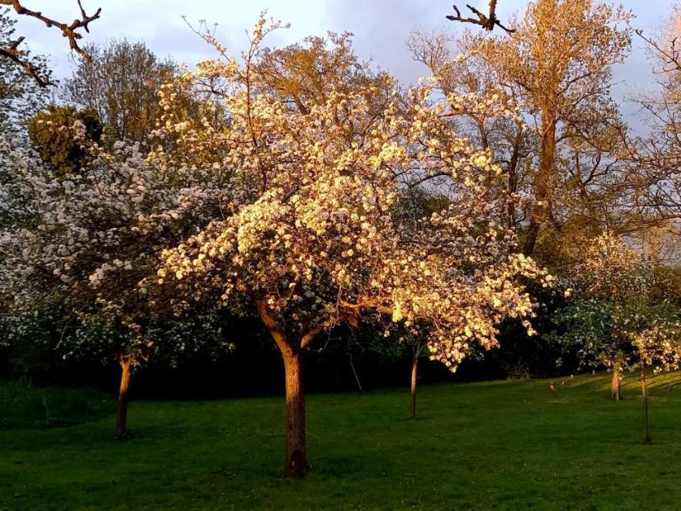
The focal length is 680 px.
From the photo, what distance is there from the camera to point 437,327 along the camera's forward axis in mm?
11502

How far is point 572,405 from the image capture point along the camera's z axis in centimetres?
2606

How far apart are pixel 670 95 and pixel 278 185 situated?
599cm

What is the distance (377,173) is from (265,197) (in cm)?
183

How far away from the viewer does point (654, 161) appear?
7.42 m

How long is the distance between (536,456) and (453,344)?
21.5ft

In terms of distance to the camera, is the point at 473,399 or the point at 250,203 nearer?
the point at 250,203

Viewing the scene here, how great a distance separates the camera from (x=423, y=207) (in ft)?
110

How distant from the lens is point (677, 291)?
29893mm

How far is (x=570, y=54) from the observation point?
32717mm

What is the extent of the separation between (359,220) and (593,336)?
1587cm

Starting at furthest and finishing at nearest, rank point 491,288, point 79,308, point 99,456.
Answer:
point 99,456 → point 79,308 → point 491,288

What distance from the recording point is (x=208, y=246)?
34.8 feet

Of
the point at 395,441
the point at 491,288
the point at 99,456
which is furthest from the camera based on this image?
the point at 395,441

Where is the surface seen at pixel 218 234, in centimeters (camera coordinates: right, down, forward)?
(-196, -33, 1084)

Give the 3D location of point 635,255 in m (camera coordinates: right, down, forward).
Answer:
(11.75, 0.02, 27.45)

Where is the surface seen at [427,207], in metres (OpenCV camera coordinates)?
(4.28, -2.38, 33.57)

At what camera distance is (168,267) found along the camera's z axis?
1044 cm

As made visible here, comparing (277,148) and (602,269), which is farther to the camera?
(602,269)

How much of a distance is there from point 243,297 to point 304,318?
1.37m

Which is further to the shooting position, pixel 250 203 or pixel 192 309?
pixel 192 309

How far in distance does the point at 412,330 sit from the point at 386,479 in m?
4.41

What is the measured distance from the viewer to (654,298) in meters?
28.1
